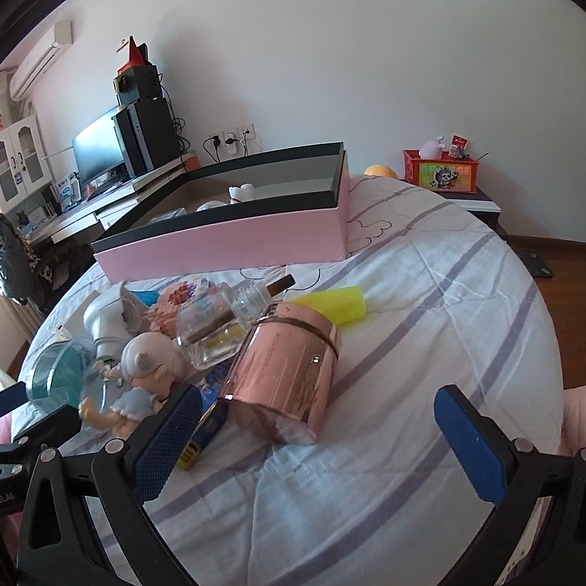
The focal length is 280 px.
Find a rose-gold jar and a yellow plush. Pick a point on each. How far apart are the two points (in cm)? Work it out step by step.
Rose-gold jar: pixel (277, 385), depth ≈ 10.0 cm
Yellow plush: pixel (377, 169), depth ≈ 104.1 cm
Offset across the image ≈ 67.0 cm
Depth offset = 104.1 − 10.0 = 94.1 cm
Distance = √(offset across the image² + depth offset²) = √(67.0² + 94.1²) = 115.5 cm
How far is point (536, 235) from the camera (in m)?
1.344
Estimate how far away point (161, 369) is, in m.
0.134
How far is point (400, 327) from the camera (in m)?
0.158
